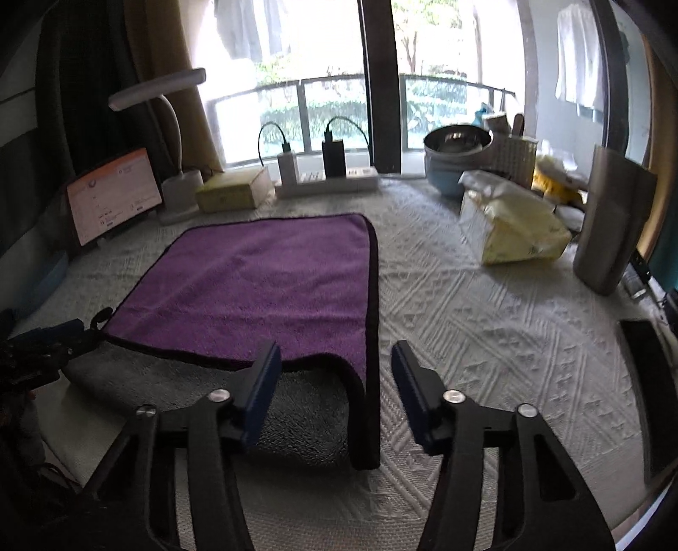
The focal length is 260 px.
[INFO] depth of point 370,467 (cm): 10.3
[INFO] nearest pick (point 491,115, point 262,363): point 262,363
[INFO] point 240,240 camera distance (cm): 32.6
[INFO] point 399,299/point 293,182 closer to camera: point 399,299
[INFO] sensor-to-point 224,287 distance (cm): 25.0
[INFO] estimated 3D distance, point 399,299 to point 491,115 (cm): 38.7
